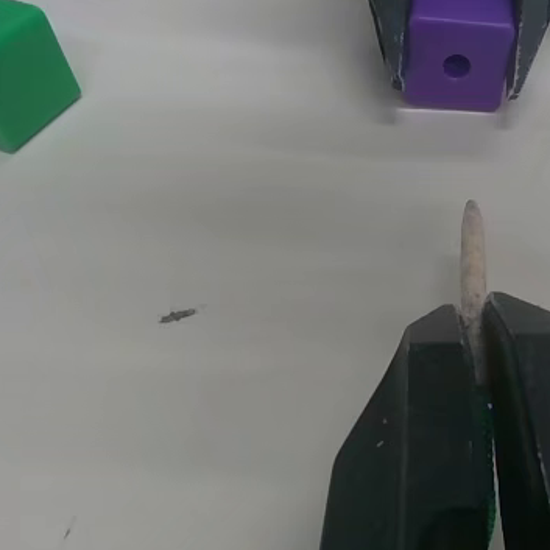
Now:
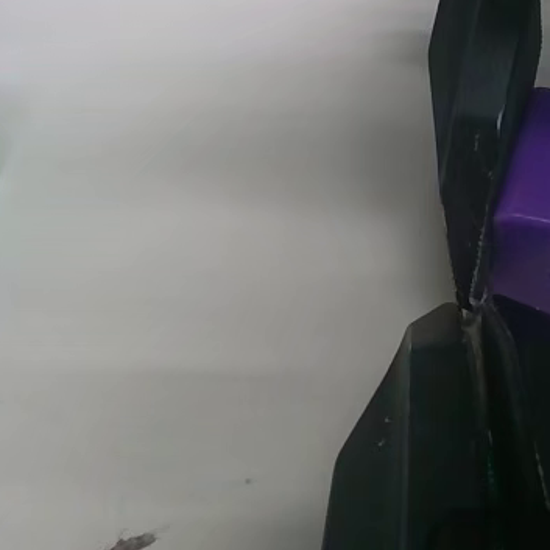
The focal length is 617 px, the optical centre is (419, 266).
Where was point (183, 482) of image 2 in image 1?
[219, 283]
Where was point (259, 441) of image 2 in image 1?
[275, 261]
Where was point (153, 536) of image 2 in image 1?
[194, 310]
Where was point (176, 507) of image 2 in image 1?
[213, 297]
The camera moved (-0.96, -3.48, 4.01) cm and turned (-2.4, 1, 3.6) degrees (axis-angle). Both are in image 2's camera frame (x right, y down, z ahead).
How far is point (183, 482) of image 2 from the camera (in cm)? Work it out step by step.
Same point in image 1: (219, 283)
Lens distortion: small
Corrected for the turn = (219, 283) rotated by (2.4, -1, -3.6) degrees = (208, 270)
Disparity in y = 270 - 482 = -212 px
Pixels from centre = 270 - 266 = 4 px
Depth = (focal length * move down - pixels from centre * move ahead) / disparity = (617 * (-3.48) - 4 * 4.01) / (-212) = (-2147.16 - 16.04) / (-212) = -2163.2 / (-212) = 10.2 cm
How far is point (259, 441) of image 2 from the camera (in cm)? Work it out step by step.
Same point in image 1: (275, 261)
Lens distortion: small
Corrected for the turn = (275, 261) rotated by (2.4, -1, -3.6) degrees = (263, 245)
Disparity in y = 245 - 441 = -196 px
Pixels from centre = 245 - 266 = -21 px
Depth = (focal length * move down - pixels from centre * move ahead) / disparity = (617 * (-3.48) - (-21) * 4.01) / (-196) = (-2147.16 - (-84.21)) / (-196) = -2062.95 / (-196) = 10.5 cm
